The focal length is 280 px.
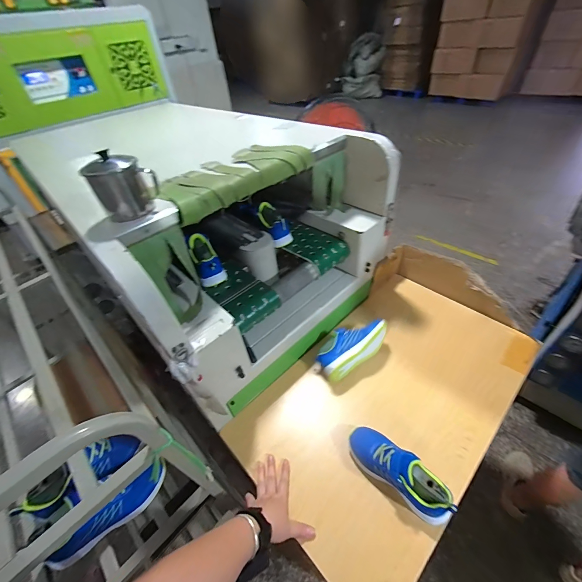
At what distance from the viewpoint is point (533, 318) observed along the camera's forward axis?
5.702 ft

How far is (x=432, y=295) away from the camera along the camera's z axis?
984 millimetres

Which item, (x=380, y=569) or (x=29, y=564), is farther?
(x=380, y=569)

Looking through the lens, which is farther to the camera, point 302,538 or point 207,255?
point 207,255

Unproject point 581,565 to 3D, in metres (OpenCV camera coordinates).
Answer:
(0.990, 0.936, 0.969)

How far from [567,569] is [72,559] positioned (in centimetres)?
150.0

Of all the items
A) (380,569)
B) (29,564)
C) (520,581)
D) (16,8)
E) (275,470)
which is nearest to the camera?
(29,564)

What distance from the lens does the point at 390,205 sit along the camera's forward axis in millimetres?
810

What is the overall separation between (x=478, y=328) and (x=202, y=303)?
2.628 ft

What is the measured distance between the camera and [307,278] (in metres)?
0.787

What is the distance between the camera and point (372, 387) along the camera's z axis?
30.32 inches

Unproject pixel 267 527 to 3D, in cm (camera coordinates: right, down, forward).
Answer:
(-4.1, 40.9, 49.2)

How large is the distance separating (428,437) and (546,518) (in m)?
0.847

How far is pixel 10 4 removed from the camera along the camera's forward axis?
129.3 centimetres

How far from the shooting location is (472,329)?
2.827 ft

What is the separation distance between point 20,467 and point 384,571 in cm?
60.0

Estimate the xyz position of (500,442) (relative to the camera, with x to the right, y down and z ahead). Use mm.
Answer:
(978, 709, 1327)

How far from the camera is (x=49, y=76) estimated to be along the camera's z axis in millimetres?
1285

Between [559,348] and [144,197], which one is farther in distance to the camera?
[559,348]

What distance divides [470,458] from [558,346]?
0.836 metres

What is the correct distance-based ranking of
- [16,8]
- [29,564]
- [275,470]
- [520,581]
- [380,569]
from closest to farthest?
1. [29,564]
2. [380,569]
3. [275,470]
4. [520,581]
5. [16,8]

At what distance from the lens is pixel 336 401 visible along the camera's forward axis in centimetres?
75.2

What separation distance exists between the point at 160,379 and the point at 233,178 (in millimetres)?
1295
